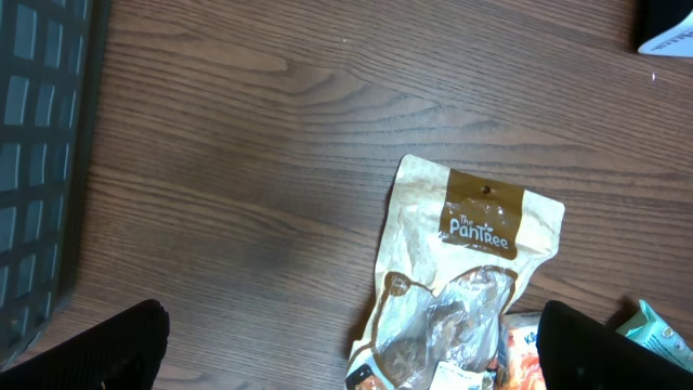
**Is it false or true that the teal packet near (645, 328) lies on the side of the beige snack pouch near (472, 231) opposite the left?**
true

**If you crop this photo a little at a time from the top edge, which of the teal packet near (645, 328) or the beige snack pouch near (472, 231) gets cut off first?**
the beige snack pouch

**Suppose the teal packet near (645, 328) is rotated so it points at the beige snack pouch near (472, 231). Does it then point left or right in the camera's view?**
left

